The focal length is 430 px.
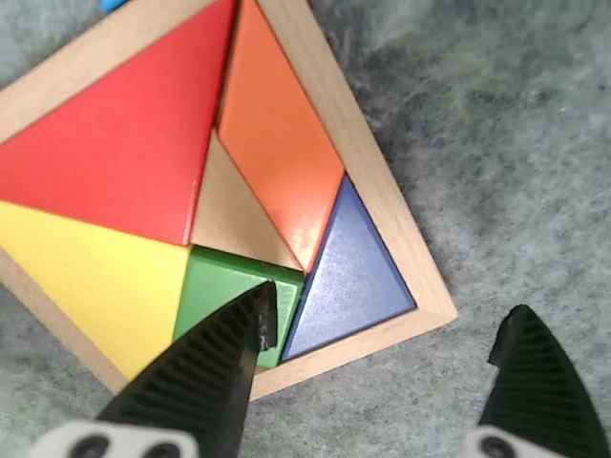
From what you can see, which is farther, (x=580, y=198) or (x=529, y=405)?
(x=580, y=198)

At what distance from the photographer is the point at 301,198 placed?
0.12m

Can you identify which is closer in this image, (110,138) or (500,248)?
(110,138)

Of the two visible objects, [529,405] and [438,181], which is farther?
[438,181]

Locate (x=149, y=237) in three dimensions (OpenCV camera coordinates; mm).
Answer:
(-49, 2, 128)

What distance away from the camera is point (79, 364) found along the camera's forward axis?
6.50 inches

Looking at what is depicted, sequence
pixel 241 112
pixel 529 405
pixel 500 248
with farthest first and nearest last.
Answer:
pixel 500 248
pixel 241 112
pixel 529 405

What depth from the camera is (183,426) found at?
78 mm

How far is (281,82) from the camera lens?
4.23 inches

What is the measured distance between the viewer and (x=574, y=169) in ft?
0.41

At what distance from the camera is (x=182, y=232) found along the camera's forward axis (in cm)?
12.7

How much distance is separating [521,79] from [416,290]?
66 mm

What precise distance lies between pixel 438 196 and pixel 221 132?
66 millimetres

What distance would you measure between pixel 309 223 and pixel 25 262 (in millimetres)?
90

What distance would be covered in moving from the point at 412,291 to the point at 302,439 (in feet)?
0.29

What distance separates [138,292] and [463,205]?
0.10 meters

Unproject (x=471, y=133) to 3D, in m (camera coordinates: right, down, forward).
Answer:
(0.044, -0.027, 0.121)

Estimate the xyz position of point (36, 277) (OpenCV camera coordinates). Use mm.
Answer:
(-88, 15, 136)

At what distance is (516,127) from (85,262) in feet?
0.43

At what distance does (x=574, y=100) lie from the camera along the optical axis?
0.12 metres

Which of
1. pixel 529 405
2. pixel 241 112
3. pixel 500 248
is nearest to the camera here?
pixel 529 405

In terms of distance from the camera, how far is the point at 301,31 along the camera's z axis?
0.10 meters

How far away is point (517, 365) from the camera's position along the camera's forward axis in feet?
0.30
